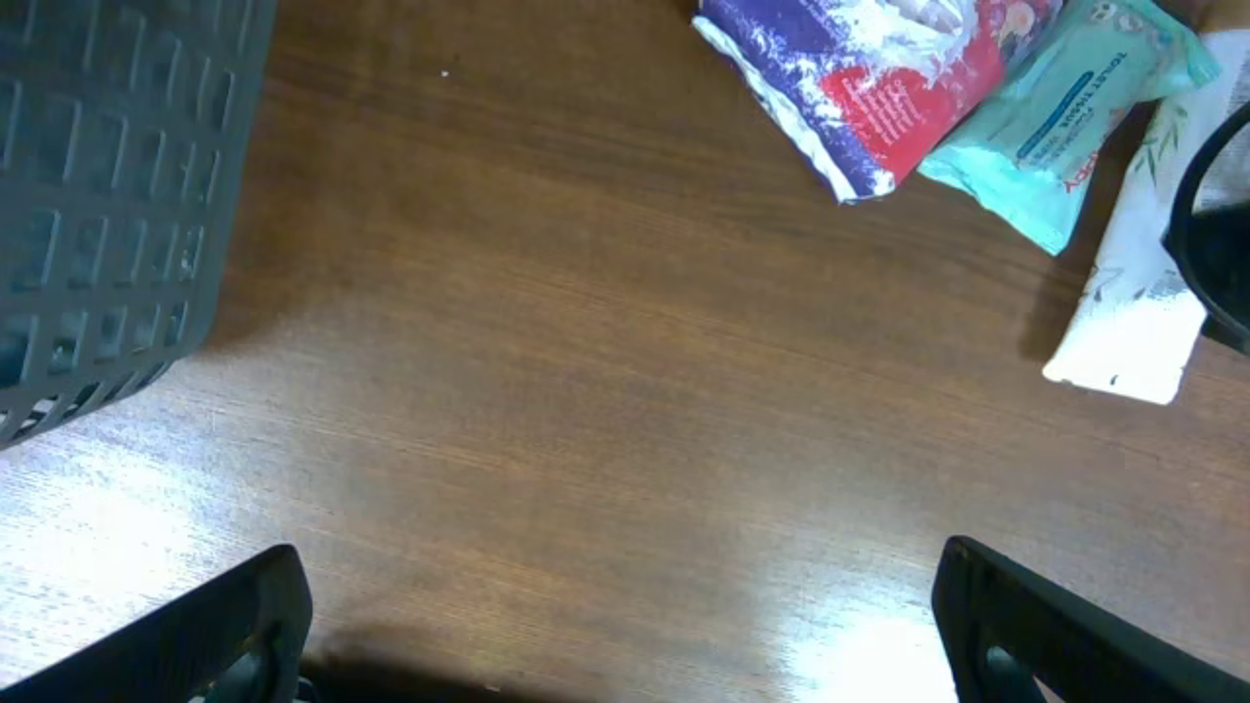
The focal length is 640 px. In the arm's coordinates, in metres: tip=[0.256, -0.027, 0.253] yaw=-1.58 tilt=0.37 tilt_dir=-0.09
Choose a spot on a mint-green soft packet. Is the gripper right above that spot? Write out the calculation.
Mint-green soft packet: at (1122, 57)
Spot straight below the gripper: (610, 373)
Error right in the picture ≈ 0.247 m
Error up in the picture ≈ 0.162 m
Picture right, in the arm's axes = (cos(yaw), sin(yaw)) = (cos(-1.58), sin(-1.58)) = (-0.009, -1.000)
Picture up, in the arm's axes = (-sin(yaw), cos(yaw)) = (1.000, -0.009)
Move = error right · picture right + error up · picture up = 0.247 · (-0.009, -1.000) + 0.162 · (1.000, -0.009) = (0.160, -0.248) m
Target = tip + move = (0.256, -0.027) + (0.160, -0.248) = (0.416, -0.275) m
Distance to move = √(0.160² + (-0.248)²) = 0.295 m
Lined up (within 0.02 m)? 0.295 ≥ 0.02, so no
